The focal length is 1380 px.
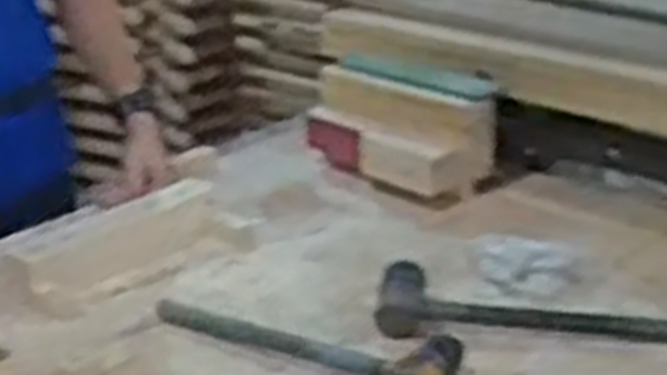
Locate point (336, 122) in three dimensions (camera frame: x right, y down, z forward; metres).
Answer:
(0.003, -0.081, 1.725)

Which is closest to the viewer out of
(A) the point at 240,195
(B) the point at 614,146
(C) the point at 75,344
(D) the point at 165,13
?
(C) the point at 75,344

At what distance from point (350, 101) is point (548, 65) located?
353 millimetres

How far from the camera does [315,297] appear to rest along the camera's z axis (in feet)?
4.910

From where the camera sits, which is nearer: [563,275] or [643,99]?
[563,275]

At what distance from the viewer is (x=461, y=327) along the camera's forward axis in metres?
1.406

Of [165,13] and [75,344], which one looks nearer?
[75,344]

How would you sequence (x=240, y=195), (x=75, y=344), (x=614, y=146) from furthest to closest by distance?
(x=614, y=146)
(x=240, y=195)
(x=75, y=344)

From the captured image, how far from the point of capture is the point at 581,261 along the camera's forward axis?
1504 mm

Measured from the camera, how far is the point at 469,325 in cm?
141.4

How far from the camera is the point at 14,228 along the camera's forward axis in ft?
5.680

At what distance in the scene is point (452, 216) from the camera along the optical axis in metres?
1.646

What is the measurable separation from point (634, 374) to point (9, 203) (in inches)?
31.53

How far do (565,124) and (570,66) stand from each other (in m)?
0.159

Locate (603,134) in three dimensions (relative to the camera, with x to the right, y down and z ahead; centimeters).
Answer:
(39.2, -7.7, 203.0)

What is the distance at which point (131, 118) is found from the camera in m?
1.704

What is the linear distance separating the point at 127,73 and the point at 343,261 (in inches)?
14.90

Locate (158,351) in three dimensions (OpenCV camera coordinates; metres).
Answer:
(-0.179, 0.169, 1.413)

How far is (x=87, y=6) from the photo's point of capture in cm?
171.8

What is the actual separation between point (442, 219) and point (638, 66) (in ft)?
1.095

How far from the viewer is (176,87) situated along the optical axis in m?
2.814

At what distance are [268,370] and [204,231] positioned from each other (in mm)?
264
